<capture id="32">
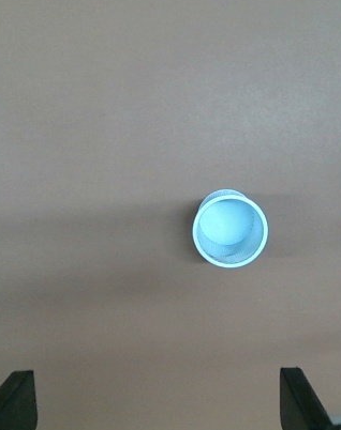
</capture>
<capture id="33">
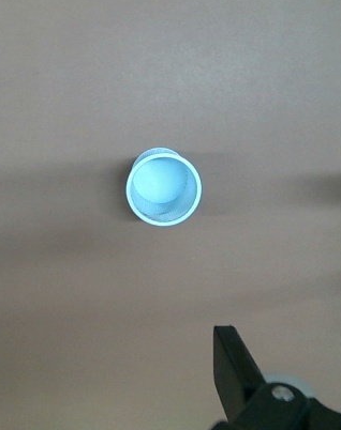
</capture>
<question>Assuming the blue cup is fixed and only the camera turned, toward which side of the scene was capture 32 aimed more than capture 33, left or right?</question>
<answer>Left</answer>
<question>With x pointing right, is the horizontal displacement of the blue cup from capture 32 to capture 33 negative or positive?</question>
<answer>Negative</answer>
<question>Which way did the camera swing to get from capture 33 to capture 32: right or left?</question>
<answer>Left</answer>
